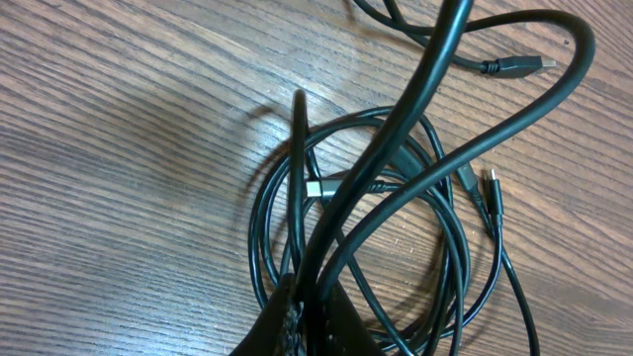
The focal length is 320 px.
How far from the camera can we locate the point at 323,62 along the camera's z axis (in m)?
0.172

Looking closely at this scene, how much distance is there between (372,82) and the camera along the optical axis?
0.182 metres

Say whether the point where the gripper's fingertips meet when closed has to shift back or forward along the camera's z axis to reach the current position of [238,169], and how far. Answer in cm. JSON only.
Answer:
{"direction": "forward", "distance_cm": 6.6}

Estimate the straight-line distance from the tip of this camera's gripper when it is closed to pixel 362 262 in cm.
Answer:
9.7

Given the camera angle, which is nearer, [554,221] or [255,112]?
[255,112]

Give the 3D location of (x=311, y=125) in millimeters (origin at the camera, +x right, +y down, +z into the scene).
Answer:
(-3, -29, 172)

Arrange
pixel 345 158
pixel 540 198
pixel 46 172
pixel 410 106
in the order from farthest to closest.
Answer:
1. pixel 540 198
2. pixel 345 158
3. pixel 46 172
4. pixel 410 106

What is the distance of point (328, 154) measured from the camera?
176mm

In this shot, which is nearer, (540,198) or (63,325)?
(63,325)

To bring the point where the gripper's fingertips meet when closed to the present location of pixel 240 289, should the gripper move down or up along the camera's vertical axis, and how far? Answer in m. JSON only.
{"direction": "down", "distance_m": 0.023}

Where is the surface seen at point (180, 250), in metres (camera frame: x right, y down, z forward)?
(-0.066, 0.035, 0.154)

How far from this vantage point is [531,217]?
23.0cm

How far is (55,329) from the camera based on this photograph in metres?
0.140

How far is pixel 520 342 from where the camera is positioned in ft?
0.767

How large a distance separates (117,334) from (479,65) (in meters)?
0.250

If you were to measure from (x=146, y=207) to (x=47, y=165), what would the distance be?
42 millimetres

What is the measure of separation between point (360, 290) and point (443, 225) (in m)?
0.064

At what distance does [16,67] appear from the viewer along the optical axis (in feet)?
0.426

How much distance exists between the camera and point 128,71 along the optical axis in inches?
5.61

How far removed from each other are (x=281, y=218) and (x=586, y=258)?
0.249 metres

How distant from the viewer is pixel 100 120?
0.460 feet

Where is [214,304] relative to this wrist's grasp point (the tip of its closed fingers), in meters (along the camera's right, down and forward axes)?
(-0.051, 0.029, 0.066)

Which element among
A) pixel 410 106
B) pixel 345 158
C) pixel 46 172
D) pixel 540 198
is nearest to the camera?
pixel 410 106

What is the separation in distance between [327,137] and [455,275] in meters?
0.116

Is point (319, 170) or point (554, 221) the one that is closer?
point (319, 170)

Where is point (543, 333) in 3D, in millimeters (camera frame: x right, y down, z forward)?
(172, 117, 241)

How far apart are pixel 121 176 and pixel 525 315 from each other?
0.892 feet
